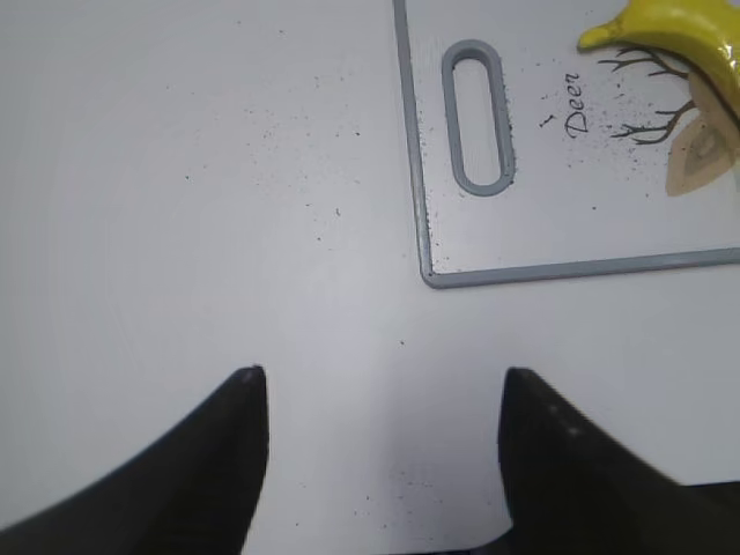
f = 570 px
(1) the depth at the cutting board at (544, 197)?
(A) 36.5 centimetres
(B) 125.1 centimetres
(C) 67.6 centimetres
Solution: (A) 36.5 centimetres
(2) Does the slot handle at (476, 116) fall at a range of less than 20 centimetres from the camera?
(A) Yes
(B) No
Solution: (B) No
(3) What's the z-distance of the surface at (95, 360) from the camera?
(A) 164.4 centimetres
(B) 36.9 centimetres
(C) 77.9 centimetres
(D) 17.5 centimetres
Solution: (B) 36.9 centimetres
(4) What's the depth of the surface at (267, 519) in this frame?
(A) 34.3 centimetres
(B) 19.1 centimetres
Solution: (A) 34.3 centimetres
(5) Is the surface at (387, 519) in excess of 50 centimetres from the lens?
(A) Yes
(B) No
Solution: (B) No
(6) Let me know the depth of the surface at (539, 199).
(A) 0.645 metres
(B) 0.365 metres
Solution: (B) 0.365 metres
